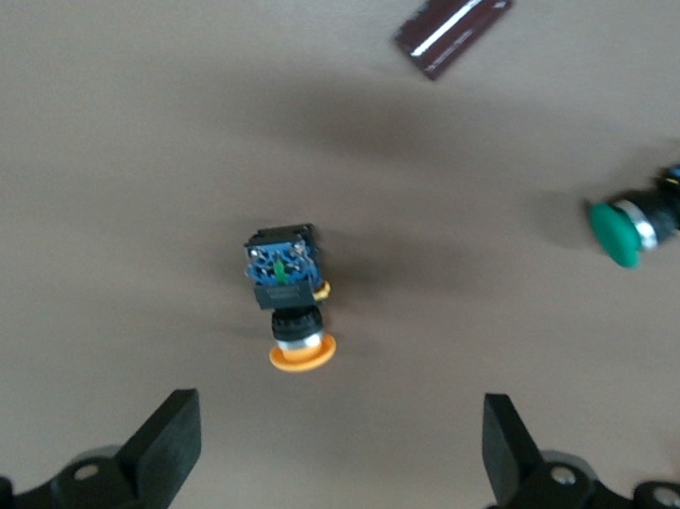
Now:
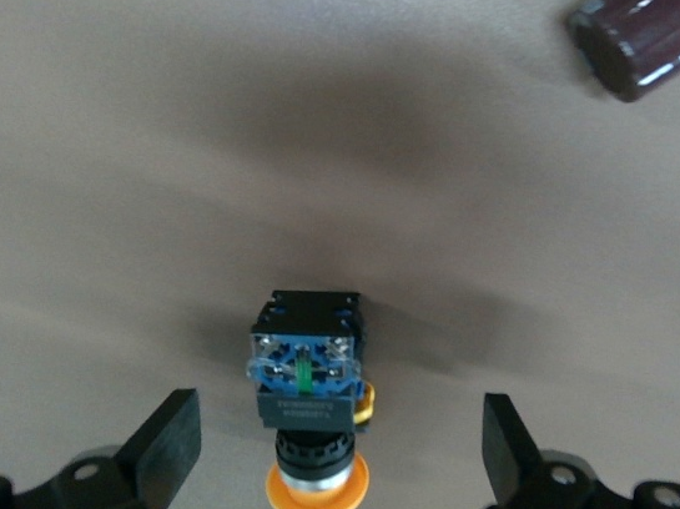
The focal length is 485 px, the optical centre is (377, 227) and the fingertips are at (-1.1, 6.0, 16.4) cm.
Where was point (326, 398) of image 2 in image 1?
[294, 283]
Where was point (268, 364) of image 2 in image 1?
[257, 266]
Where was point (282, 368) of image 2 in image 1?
[266, 268]
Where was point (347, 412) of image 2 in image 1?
[308, 291]
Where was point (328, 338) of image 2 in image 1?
[290, 244]
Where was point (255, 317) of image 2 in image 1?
[245, 241]
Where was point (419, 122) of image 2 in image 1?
[330, 110]
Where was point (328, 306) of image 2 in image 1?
[291, 230]
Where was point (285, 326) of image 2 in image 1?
[263, 241]
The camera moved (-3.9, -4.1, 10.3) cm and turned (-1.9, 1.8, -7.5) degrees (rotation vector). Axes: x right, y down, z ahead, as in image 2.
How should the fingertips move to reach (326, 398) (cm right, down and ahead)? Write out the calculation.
In image 1: (294, 283)
Lens distortion: small
Without the rotation = (294, 283) rotated by (1.9, -1.8, 7.5) degrees = (273, 255)
Shift in y = 255 - 398 = -143 px
Pixels from centre = 255 - 227 = 28 px
Depth = (focal length * move down - pixels from centre * move ahead) / shift = (485 * (-4.1) - 28 * 10.3) / (-143) = (-1988.5 - 288.4) / (-143) = -2276.9 / (-143) = 15.9 cm
Right of the camera = (x - centre x) * depth / focal length = (326 - 377) * 15.9 / 485 = -1.7 cm
Down from the camera = (y - centre y) * depth / focal length = (398 - 227) * 15.9 / 485 = 5.6 cm
From the fingertips = (right, down, depth) - fingertips = (-1.7, 5.6, 15.9) - (-1.1, 6.0, 16.4) = (-0.6, -0.4, -0.5) cm
Between the fingers? yes
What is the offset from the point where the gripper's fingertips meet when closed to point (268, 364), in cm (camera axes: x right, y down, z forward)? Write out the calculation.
In image 1: (257, 266)
Lens distortion: small
Without the rotation = (257, 266) rotated by (1.9, -1.8, 7.5) degrees = (238, 233)
Shift in y = 233 - 364 = -131 px
Pixels from centre = 233 - 227 = 6 px
Depth = (focal length * move down - pixels from centre * move ahead) / shift = (485 * (-4.1) - 6 * 10.3) / (-131) = (-1988.5 - 61.8) / (-131) = -2050.3 / (-131) = 15.7 cm
Right of the camera = (x - centre x) * depth / focal length = (268 - 377) * 15.7 / 485 = -3.5 cm
Down from the camera = (y - centre y) * depth / focal length = (364 - 227) * 15.7 / 485 = 4.4 cm
From the fingertips = (right, down, depth) - fingertips = (-3.5, 4.4, 15.7) - (-1.1, 6.0, 16.4) = (-2.4, -1.6, -0.7) cm
Between the fingers? maybe
